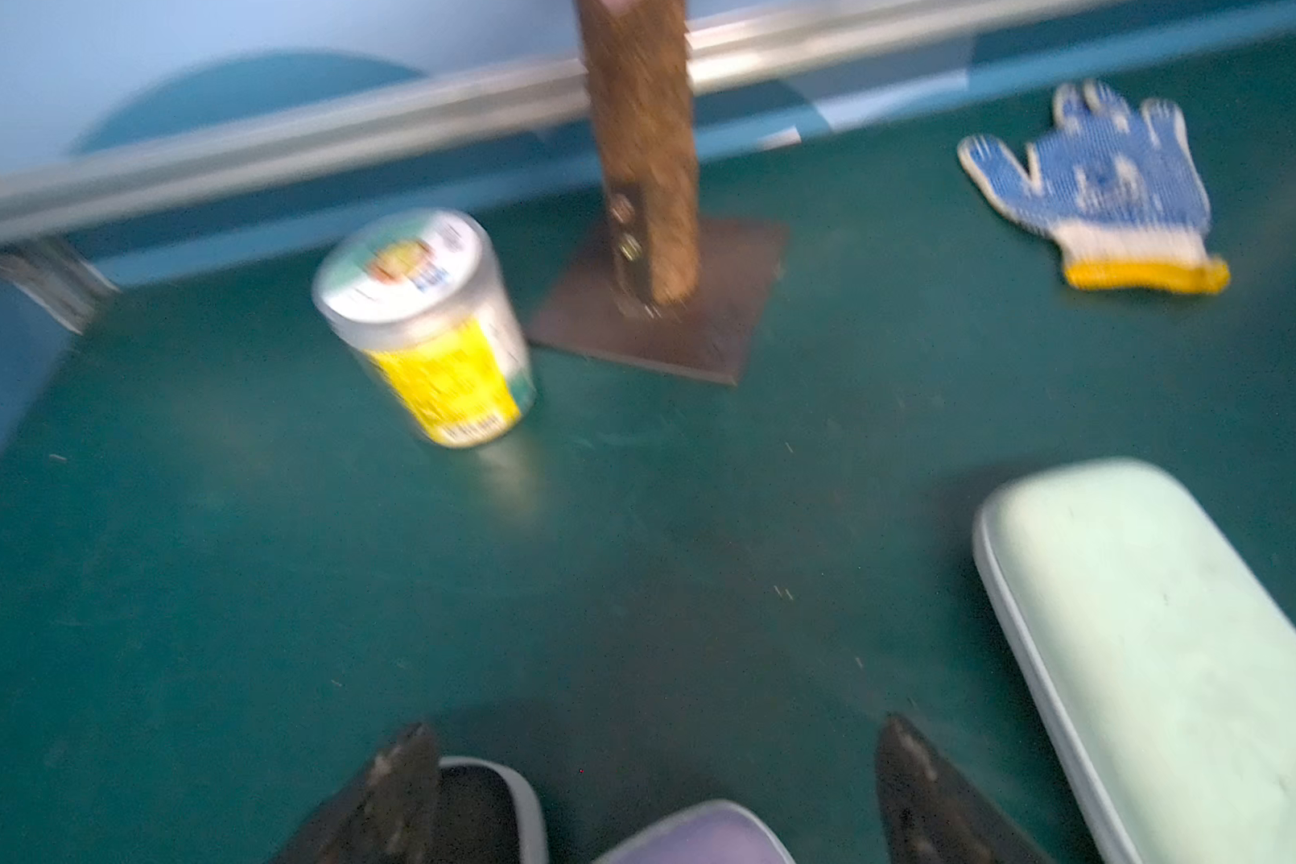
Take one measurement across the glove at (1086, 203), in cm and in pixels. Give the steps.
True span ≈ 10.7 cm
Edge pixels: (1018, 225), (1197, 170)
Span in the image = √((1197 − 1018)² + (225 − 170)²) = 187 px
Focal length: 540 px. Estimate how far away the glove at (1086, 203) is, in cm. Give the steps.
Depth = focal length × true span / span in the image = 540 × 10.7 / 187 = 30.9 cm
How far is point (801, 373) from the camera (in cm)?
28.4
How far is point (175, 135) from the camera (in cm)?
36.8
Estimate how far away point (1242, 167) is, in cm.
33.3
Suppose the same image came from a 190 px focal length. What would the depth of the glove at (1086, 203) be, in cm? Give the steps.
Depth = focal length × true span / span in the image = 190 × 10.7 / 187 = 10.9 cm
